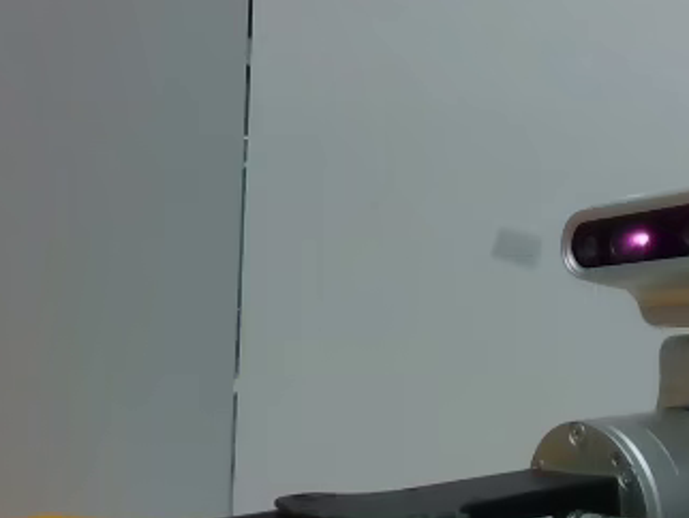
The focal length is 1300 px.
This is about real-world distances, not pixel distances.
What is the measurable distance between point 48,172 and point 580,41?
367 mm

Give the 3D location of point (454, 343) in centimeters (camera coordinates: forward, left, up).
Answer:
(89.3, -7.5, -5.8)

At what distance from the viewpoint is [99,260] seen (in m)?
0.76

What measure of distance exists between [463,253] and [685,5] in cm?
21.0

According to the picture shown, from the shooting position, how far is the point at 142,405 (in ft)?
2.67

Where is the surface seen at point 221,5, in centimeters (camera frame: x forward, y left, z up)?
(90.8, 8.5, 17.4)

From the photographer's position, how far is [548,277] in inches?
34.42

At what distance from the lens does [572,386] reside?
867mm

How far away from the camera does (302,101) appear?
93.5 centimetres

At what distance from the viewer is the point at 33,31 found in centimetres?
69.8

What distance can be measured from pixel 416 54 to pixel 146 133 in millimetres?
206

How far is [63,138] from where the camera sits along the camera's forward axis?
28.58 inches

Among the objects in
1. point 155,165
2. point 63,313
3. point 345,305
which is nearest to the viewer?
point 63,313

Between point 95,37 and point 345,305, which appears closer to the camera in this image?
point 95,37

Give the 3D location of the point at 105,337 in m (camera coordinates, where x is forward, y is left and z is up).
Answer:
(0.771, 0.142, -0.046)

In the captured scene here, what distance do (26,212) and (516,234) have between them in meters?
0.34

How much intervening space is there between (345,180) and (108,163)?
0.21 metres

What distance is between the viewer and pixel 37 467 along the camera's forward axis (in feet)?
2.32

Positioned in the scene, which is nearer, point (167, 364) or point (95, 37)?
point (95, 37)

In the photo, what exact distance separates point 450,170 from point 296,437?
21.9 cm

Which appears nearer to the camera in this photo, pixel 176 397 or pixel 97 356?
pixel 97 356

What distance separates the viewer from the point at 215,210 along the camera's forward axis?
2.965 ft

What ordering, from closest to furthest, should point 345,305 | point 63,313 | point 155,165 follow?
point 63,313 → point 155,165 → point 345,305
